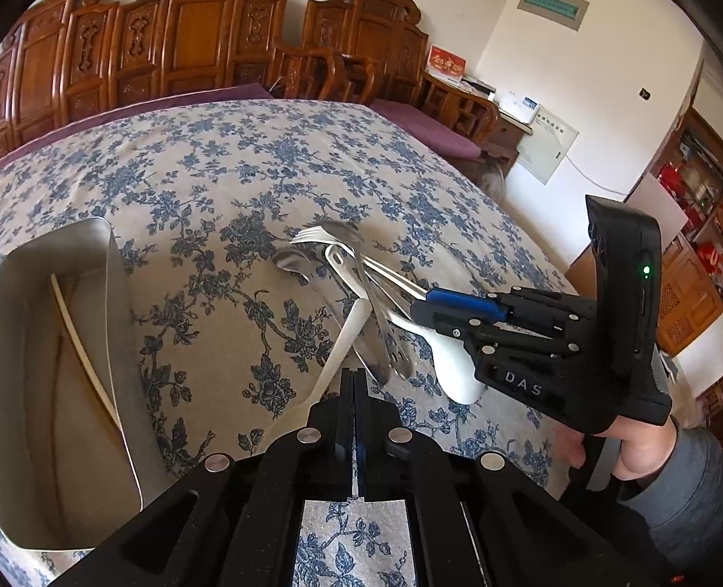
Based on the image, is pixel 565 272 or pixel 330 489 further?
pixel 565 272

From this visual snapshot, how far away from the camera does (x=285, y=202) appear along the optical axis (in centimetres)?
29.1

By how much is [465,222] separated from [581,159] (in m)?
1.489

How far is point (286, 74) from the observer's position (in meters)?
0.815

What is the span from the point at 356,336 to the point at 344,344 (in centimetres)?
1.3

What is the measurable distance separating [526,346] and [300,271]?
0.176 meters

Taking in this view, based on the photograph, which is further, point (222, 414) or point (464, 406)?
point (464, 406)

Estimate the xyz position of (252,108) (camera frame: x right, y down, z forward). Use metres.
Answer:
(-0.209, -0.363, 0.462)

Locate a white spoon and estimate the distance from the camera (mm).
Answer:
(339, 346), 200 mm

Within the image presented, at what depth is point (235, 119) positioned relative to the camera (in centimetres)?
41.1

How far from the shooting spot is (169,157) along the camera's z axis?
0.968 feet

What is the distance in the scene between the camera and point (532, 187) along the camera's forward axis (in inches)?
58.62

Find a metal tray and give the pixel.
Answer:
[0,361]

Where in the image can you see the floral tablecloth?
(239, 180)

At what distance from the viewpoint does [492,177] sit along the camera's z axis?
155.7 centimetres

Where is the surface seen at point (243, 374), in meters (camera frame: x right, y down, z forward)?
(-0.074, 0.051, 0.170)

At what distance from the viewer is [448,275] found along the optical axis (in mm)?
292

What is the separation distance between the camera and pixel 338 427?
0.080 meters

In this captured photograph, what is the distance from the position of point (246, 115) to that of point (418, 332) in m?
0.484

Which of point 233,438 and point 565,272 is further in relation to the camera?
point 565,272
